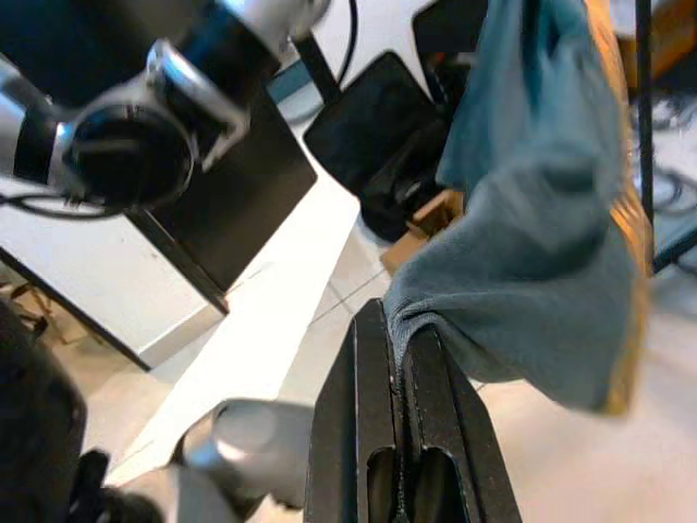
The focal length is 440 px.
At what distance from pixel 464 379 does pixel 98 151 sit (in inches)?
10.92

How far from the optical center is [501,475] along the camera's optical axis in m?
0.068

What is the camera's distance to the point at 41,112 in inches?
10.80

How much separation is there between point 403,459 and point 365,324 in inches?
0.97

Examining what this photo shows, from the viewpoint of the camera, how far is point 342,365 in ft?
0.274

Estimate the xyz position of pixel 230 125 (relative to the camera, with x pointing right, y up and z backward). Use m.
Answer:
(-0.084, 0.087, -0.299)

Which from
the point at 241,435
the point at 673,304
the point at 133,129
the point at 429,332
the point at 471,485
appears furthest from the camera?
the point at 673,304

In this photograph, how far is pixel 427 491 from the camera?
69mm

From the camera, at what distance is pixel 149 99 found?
272mm

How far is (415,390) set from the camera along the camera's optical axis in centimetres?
7.6

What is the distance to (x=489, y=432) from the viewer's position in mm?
75

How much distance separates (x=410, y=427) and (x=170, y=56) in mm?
273

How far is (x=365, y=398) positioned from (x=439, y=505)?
0.78 inches

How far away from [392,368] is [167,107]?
10.32 inches

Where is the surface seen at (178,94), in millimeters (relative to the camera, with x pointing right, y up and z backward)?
(-112, 101, -278)

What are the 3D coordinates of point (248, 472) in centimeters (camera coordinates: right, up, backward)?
(-8.7, -18.3, -36.3)

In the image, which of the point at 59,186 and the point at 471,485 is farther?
the point at 59,186

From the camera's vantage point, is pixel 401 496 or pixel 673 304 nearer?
pixel 401 496

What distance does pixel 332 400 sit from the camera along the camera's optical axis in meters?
0.067

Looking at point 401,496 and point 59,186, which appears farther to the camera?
point 59,186

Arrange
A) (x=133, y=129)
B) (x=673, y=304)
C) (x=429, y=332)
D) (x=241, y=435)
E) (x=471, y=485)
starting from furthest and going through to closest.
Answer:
(x=673, y=304), (x=241, y=435), (x=133, y=129), (x=429, y=332), (x=471, y=485)

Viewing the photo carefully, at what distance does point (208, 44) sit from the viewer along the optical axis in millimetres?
272

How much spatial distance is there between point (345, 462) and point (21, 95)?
12.74 inches
